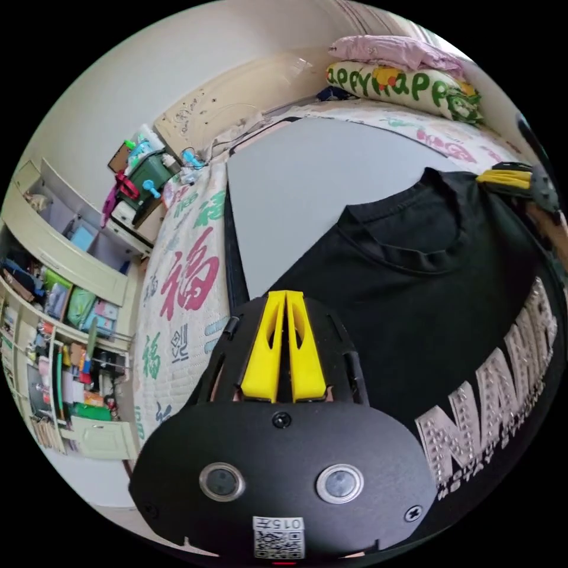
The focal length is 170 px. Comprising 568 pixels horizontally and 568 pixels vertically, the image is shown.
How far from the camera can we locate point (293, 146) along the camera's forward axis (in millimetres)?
508

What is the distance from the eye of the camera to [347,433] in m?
0.041

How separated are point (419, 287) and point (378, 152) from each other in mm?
398

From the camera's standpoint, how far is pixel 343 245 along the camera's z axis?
24.4 cm

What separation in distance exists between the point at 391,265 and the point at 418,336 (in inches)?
3.97

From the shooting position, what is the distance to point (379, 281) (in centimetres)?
20.3

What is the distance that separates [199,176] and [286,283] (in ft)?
4.174

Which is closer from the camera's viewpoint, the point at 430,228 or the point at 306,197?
the point at 430,228

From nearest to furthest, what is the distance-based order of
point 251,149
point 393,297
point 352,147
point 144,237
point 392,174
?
point 393,297 → point 392,174 → point 352,147 → point 251,149 → point 144,237

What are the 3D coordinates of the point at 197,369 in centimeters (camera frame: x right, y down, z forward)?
(-18.6, 16.6, 29.7)

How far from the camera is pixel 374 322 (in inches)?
7.40

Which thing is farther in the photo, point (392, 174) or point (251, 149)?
point (251, 149)

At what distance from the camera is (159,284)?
1.699ft

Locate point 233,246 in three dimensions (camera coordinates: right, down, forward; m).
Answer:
(-0.126, -0.105, 0.381)

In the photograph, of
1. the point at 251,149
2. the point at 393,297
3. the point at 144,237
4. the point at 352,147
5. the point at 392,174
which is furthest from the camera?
the point at 144,237

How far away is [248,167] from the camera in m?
0.569

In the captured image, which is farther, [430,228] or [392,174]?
[392,174]

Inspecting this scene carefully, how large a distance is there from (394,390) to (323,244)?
0.760 feet

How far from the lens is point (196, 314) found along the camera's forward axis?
362 mm

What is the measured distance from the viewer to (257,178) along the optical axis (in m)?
0.482

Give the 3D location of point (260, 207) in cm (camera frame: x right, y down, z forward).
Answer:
(-6.4, -20.7, 38.8)

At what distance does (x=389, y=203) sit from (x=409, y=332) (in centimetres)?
22.1

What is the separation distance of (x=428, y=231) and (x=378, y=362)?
21.1cm
